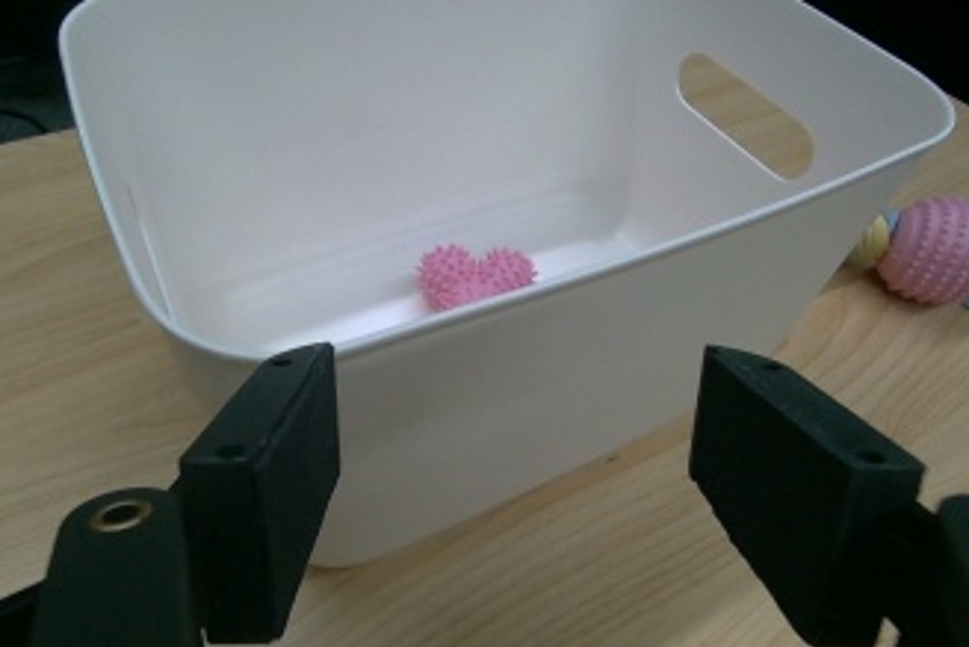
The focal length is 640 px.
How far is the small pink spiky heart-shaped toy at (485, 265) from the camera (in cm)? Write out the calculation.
Physical size ≈ 5.2 cm
Opposite edges: (421, 284), (523, 255)
Apparent size = √((523 − 421)² + (284 − 255)²) = 106 px
Depth = focal length × physical size ÷ apparent size = 640 × 5.2 ÷ 106 = 31.4 cm
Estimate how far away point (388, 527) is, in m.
0.225
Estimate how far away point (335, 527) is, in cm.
20.4
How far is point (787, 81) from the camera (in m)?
0.260
